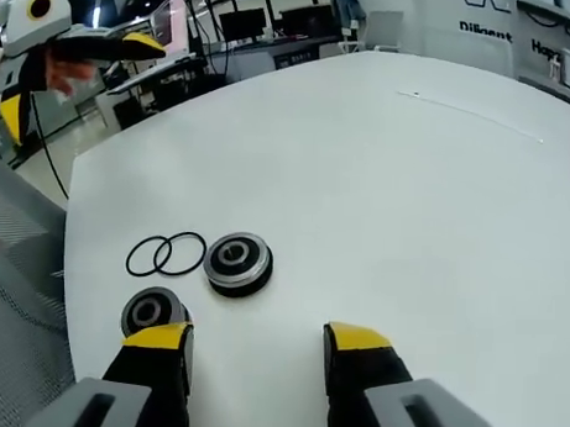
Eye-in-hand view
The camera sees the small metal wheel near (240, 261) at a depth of 15.1 cm.
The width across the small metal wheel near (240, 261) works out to 4.2 cm.
